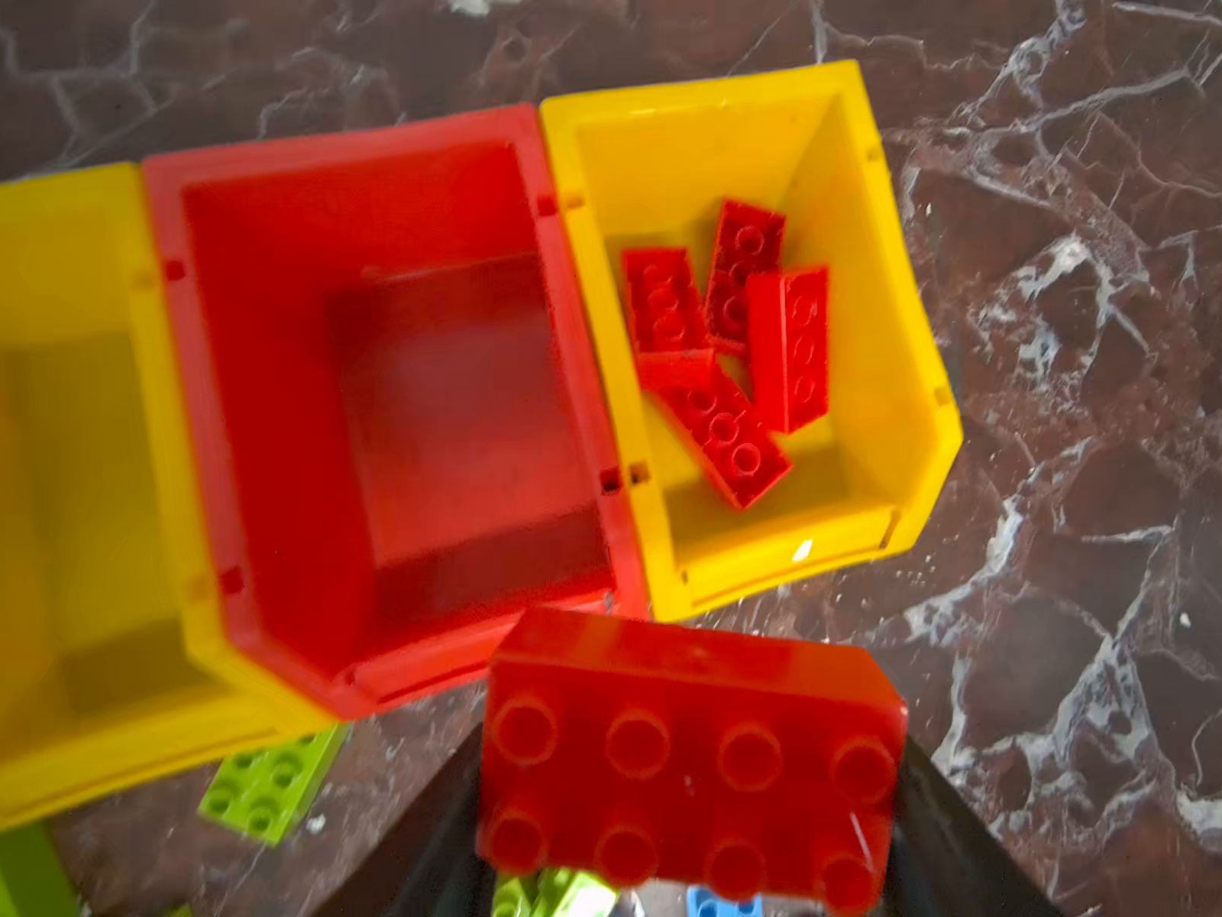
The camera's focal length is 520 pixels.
Query: Putting the red lego at (686, 756) into the spot the lime green lego at (259, 797) currently occupies means moving it which way in the image, right or left?
Result: left
Query: Shifting the red lego at (686, 756) which way, right or left in the camera view, would widen the horizontal gap between it and the lime green lego at (259, 797)?
Result: right
Query: If the gripper always grabs whichever remaining object is closest to the camera, would it grab the red lego at (686, 756) earlier than the lime green lego at (259, 797)?
Result: yes
Query: If the red lego at (686, 756) and the lime green lego at (259, 797) were towed in a line straight toward the camera, would the red lego at (686, 756) be in front?
Result: yes
